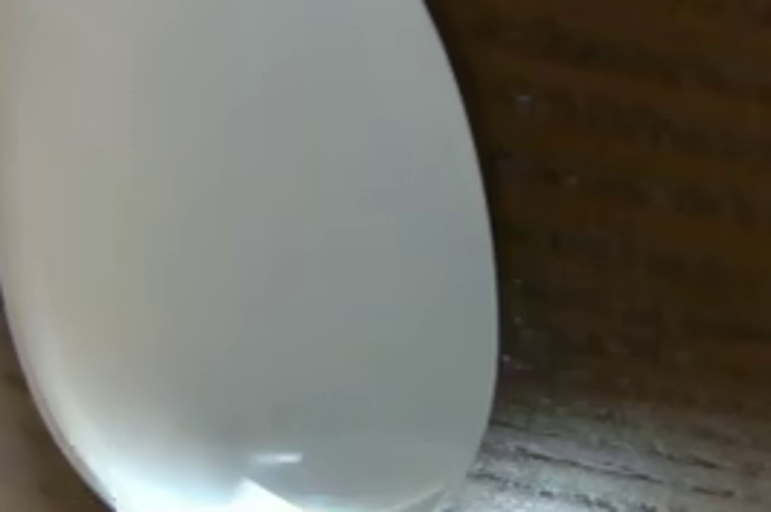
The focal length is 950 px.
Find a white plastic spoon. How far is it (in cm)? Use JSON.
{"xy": [242, 190], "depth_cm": 7.0}
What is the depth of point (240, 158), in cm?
6.9
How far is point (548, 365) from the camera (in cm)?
7.7
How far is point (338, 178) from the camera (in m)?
0.070
